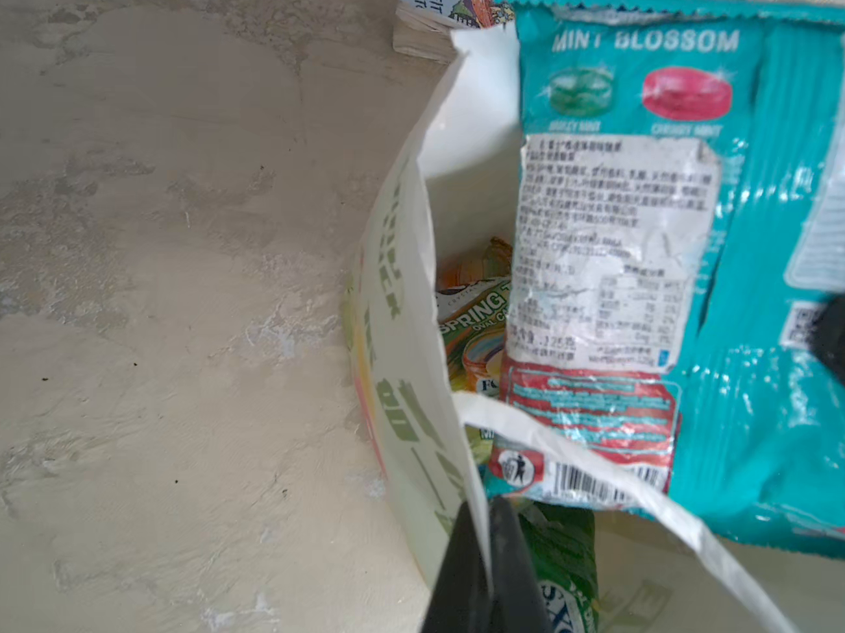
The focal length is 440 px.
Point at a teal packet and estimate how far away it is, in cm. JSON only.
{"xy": [766, 157], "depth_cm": 9.1}
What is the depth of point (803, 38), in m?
0.09
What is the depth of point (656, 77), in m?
0.09
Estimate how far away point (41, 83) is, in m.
0.32
